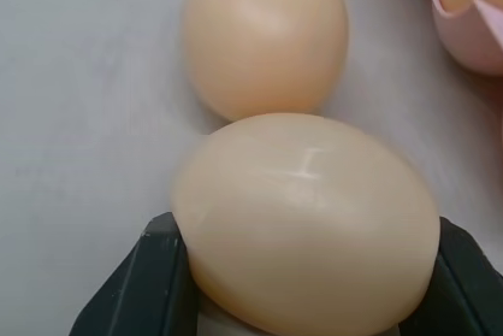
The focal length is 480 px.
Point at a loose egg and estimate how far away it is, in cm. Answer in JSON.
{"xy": [306, 219], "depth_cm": 7.3}
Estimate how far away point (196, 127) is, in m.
0.12
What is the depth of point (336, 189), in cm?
7.5
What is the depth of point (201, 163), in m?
0.09
